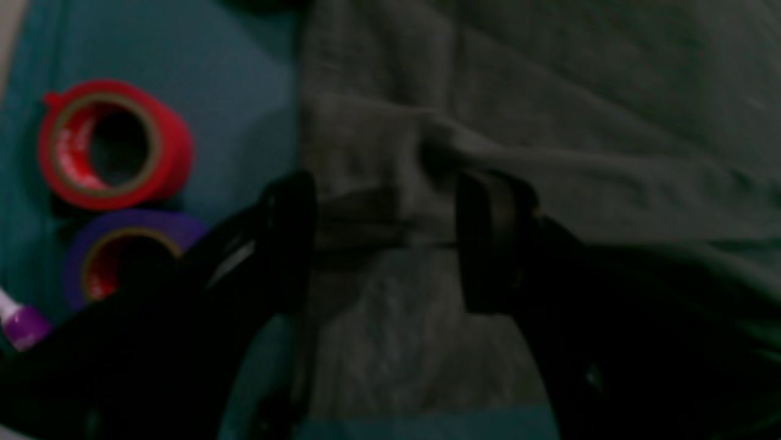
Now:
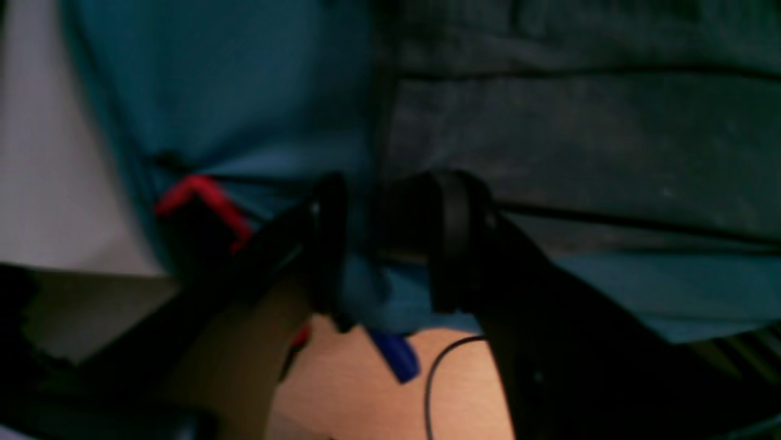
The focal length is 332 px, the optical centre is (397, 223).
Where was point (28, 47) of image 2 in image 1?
out of view
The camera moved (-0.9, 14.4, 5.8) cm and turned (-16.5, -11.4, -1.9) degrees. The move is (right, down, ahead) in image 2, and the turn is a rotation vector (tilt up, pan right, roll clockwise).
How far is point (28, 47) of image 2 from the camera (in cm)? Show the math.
Match in image 1: out of view, so can't triangulate
Estimated depth ≈ 13.5 cm
